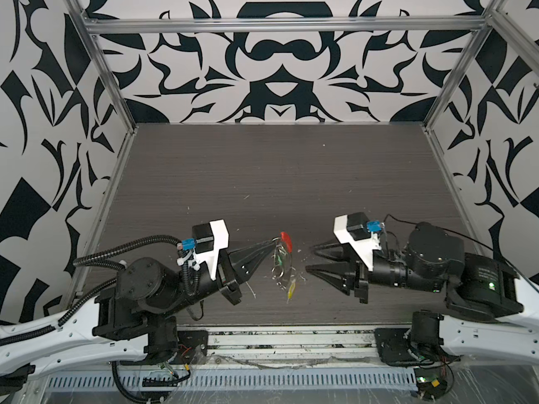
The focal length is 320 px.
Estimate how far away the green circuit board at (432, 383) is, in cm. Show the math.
True span ~ 7.1 cm
Edges: (415, 383), (448, 383)
Apparent span = 448 - 415 = 33 px
Distance from the camera = focal length * true span / apparent span = 320 * 7.1 / 33 = 68.8 cm
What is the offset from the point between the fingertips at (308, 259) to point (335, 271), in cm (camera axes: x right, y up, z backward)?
3.4, -0.2, 5.4
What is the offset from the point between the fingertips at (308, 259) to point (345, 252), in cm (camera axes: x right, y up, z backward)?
6.3, 1.3, 0.4
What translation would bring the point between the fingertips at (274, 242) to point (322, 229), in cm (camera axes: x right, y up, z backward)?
7.1, 3.4, 5.0
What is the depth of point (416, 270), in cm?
44.4
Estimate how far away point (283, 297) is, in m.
0.829
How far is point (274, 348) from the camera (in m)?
0.755
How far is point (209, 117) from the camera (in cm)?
124.7
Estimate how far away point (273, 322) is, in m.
0.790
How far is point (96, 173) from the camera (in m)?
1.049
